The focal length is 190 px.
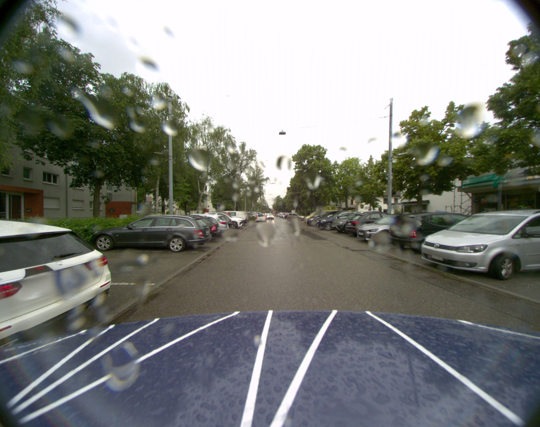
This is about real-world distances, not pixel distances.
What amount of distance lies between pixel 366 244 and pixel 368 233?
75 cm

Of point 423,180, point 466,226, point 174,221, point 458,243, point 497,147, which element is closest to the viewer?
point 458,243

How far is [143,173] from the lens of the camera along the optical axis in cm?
1958

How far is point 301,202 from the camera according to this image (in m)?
56.2

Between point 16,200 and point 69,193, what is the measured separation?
884cm

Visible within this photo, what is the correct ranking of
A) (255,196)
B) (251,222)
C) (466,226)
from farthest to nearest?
(255,196)
(251,222)
(466,226)

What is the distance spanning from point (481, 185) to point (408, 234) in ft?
61.8

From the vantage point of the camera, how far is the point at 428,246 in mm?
5527

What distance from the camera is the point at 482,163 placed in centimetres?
1202

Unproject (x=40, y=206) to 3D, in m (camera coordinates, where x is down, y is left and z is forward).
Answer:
(-0.75, 18.94, 15.60)

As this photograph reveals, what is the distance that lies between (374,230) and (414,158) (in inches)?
518

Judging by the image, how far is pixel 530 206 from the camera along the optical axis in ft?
54.8

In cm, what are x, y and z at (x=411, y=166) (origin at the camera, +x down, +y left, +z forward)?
(-419, -1207, 1629)

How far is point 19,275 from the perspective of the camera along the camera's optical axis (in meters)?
2.02

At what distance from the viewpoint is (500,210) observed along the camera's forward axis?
14.3 m

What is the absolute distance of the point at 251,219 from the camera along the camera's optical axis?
38150mm

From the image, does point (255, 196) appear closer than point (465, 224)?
No

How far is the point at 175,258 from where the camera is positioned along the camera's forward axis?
7164 millimetres

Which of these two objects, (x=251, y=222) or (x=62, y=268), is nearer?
(x=62, y=268)

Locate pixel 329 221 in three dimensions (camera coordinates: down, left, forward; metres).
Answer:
(0.50, -5.25, 17.11)

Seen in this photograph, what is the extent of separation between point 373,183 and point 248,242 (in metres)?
22.8

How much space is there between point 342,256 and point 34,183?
94.2ft

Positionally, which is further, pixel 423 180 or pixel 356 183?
pixel 356 183
